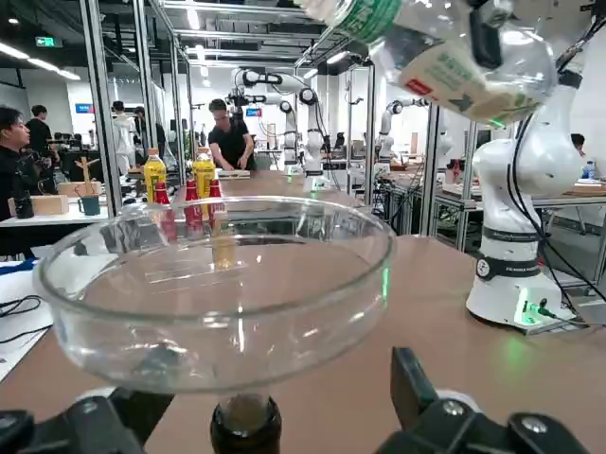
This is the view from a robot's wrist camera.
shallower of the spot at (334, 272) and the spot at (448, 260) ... spot at (334, 272)
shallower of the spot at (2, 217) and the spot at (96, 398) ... spot at (96, 398)
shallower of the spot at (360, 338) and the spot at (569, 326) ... spot at (360, 338)
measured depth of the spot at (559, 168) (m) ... 0.71
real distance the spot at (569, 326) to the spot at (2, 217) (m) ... 2.26
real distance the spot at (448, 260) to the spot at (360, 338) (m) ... 1.19
